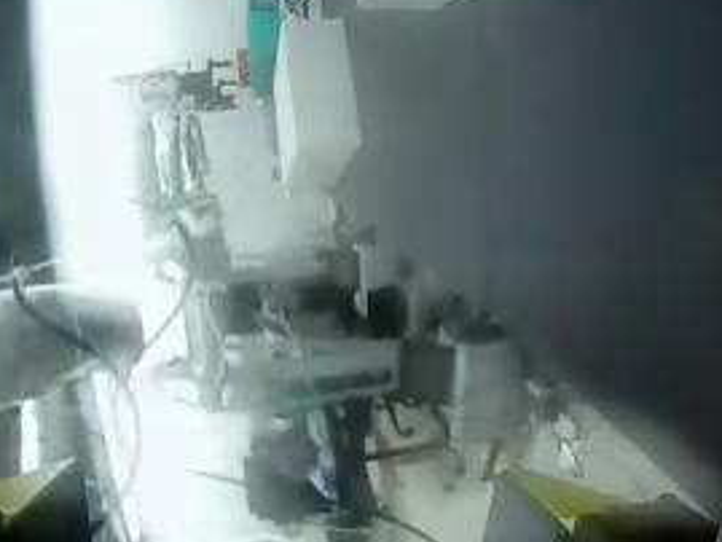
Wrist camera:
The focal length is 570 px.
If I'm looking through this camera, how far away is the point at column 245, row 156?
That's 436.4 centimetres.

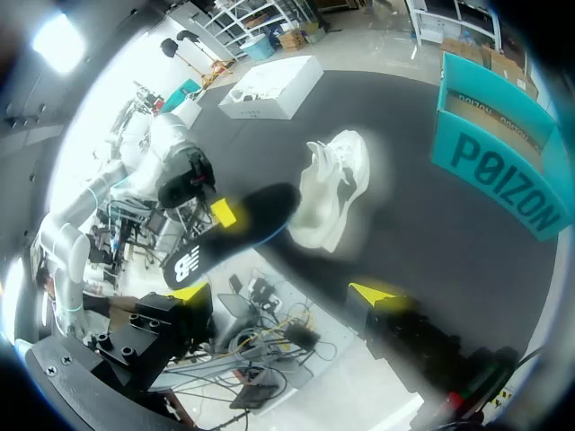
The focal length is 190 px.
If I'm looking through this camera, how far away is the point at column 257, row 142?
That's 62.7 centimetres.

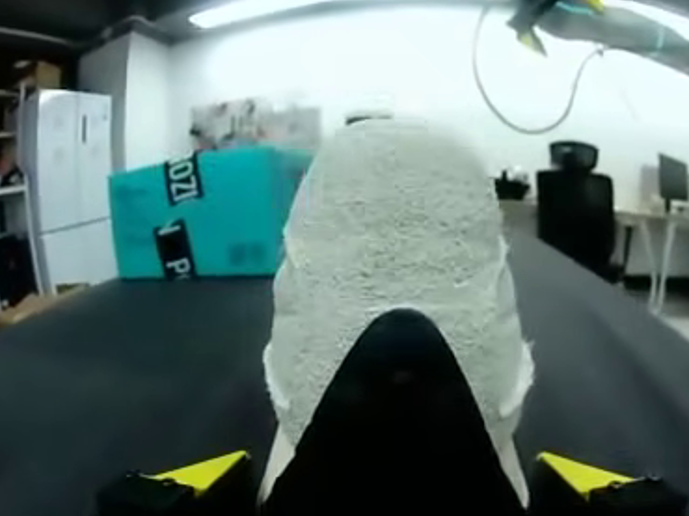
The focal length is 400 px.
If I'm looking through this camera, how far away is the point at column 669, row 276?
That's 263.2 centimetres.

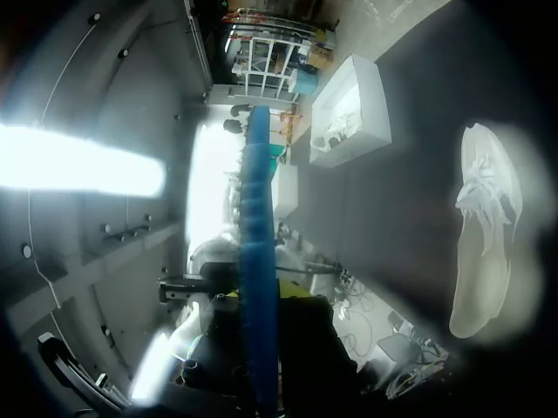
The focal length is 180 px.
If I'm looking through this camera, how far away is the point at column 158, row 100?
That's 256.0 centimetres.

